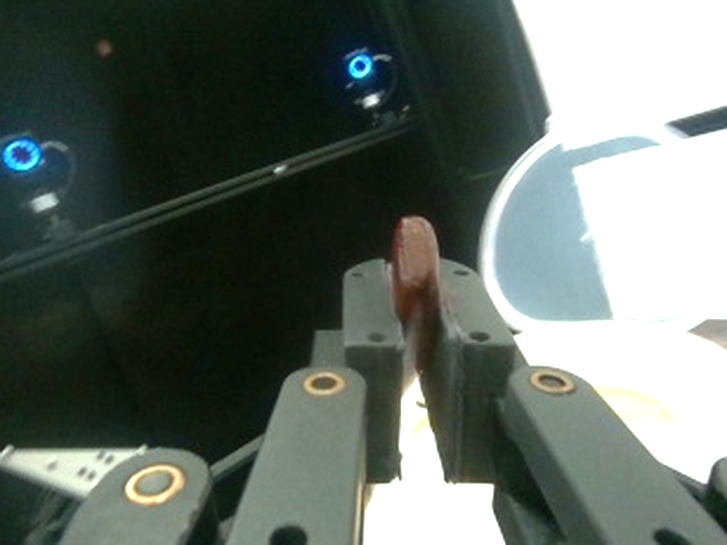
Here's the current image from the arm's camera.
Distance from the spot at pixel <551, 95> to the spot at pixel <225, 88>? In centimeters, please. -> 104
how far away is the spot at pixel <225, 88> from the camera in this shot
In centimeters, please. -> 128
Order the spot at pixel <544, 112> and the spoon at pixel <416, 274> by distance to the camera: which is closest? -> spoon at pixel <416, 274>
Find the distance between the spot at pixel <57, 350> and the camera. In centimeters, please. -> 113
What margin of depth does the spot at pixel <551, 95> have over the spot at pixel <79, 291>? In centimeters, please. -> 53
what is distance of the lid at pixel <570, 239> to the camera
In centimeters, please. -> 33
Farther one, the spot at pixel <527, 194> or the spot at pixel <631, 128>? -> spot at pixel <527, 194>
